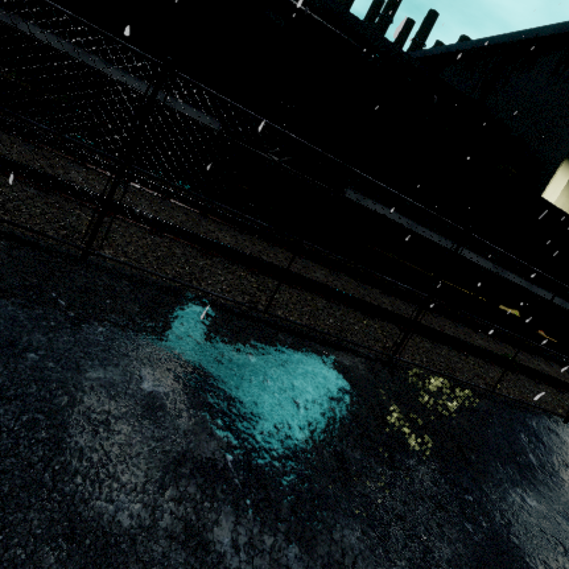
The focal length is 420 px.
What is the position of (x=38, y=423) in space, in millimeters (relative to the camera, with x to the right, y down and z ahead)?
(-1447, 812, 2781)

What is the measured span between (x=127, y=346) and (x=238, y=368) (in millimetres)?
1025

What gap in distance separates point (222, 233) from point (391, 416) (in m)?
4.38

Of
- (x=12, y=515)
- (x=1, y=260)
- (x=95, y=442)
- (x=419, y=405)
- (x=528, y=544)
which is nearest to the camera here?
(x=12, y=515)

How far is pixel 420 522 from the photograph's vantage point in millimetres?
3904

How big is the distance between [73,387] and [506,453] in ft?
18.6

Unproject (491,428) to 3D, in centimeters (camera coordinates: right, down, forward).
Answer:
(310, 212, 621)

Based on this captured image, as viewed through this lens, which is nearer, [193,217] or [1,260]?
[1,260]

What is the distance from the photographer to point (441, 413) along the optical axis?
19.2 feet

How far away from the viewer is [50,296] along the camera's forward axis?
12.7ft

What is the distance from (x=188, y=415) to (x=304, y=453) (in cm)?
107

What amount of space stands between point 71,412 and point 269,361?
81.3 inches

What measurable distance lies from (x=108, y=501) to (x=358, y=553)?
1753 millimetres

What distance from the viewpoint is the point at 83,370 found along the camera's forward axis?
3.24 metres

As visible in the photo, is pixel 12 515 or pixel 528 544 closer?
pixel 12 515

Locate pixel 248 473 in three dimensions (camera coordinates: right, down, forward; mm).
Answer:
(-231, 1338, 3211)

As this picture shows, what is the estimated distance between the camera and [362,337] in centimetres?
631

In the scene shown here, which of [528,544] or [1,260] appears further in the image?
[528,544]

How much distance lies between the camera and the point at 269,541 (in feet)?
9.64

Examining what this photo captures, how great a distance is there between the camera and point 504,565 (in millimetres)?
3883

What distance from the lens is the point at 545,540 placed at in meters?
4.52

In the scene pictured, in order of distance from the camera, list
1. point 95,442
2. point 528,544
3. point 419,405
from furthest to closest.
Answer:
point 419,405
point 528,544
point 95,442

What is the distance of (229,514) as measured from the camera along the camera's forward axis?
2.93 m
